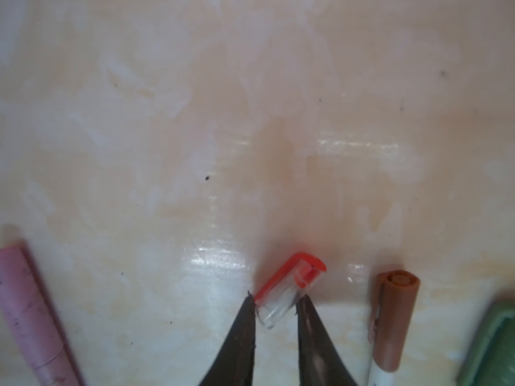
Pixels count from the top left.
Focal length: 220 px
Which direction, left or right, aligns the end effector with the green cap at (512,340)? Right
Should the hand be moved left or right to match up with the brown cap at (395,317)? Right
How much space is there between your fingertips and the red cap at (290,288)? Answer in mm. 14 mm
